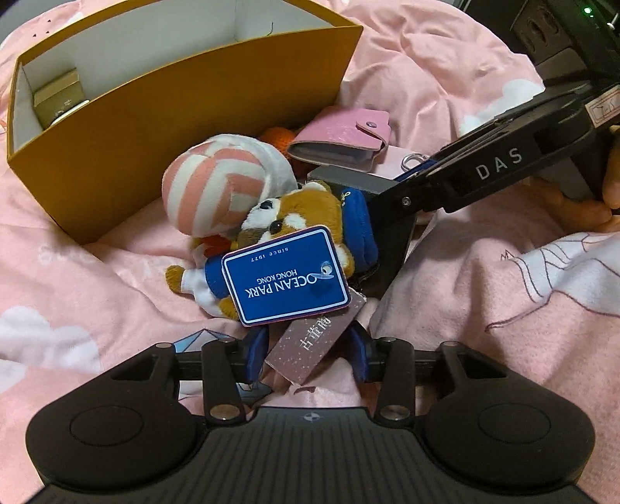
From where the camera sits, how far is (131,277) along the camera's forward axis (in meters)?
0.174

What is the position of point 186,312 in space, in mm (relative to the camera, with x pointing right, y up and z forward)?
(-82, -35, 177)

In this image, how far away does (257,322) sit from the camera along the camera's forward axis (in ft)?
0.412

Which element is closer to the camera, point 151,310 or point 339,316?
point 339,316

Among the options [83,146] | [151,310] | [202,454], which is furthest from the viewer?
[151,310]

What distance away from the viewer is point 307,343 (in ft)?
0.411

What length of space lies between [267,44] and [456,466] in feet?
0.750

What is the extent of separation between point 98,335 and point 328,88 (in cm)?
28.3

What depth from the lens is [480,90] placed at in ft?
0.777

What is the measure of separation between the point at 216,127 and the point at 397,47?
253 mm

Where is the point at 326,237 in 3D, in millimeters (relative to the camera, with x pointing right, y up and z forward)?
(6, 9, 115)

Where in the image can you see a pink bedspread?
(97, 279)

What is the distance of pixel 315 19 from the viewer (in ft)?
0.744

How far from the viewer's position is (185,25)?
25.3 cm

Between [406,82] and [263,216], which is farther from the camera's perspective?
[406,82]

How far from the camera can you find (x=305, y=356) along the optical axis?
125mm

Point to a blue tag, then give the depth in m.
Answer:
(287, 275), 0.120 m

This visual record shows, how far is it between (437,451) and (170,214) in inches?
6.06

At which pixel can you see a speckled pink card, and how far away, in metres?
(310, 345), 0.125 metres

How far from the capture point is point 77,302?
13.0 cm
